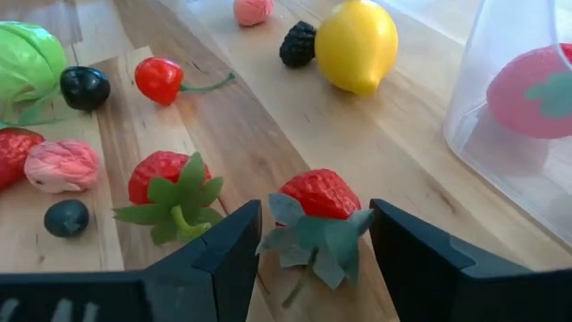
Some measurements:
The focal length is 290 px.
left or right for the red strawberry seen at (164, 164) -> Easy: left.
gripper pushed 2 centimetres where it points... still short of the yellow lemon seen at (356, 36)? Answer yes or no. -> yes
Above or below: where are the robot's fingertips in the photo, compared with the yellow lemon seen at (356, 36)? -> The robot's fingertips appear below the yellow lemon seen at (356, 36) in the photo.
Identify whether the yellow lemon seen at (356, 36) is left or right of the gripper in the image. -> I'd say right.
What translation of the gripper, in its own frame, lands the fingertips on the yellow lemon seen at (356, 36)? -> You'd move 2.0 centimetres to the right, 6.3 centimetres up and 5.6 centimetres forward.
